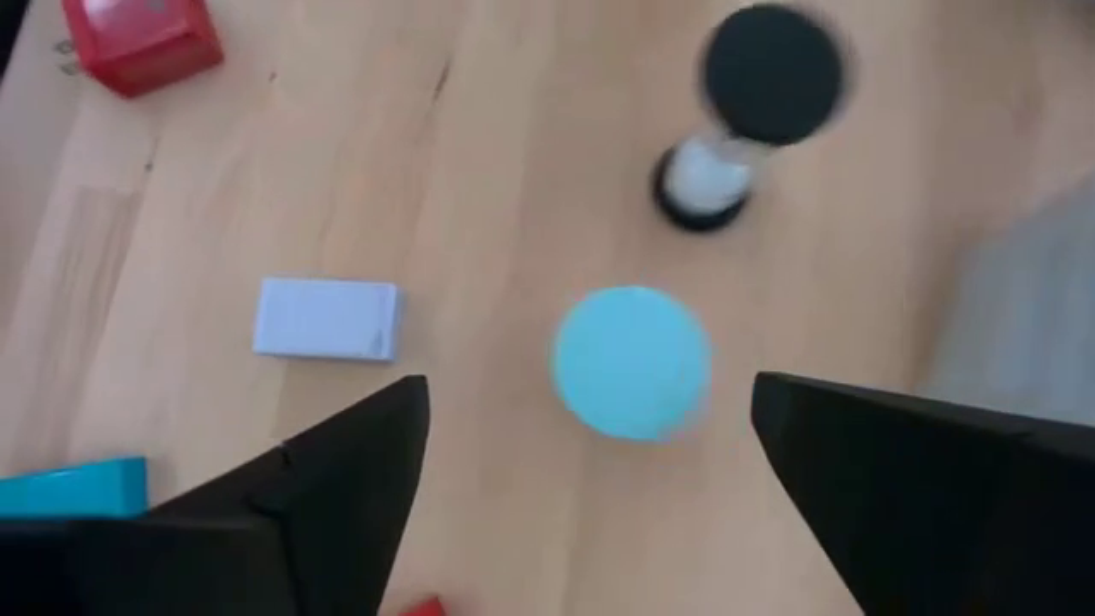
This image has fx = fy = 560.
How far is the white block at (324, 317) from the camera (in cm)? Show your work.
Actual span ≈ 6.3 cm
Edge pixels: (256, 314), (396, 322)
Span in pixels = √((396 − 256)² + (322 − 314)²) = 140 px
Depth = focal length × actual span ÷ span in pixels = 560 × 6.3 ÷ 140 = 25.2 cm
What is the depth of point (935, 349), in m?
0.250
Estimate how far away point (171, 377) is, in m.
0.260
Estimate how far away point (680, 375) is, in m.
0.159
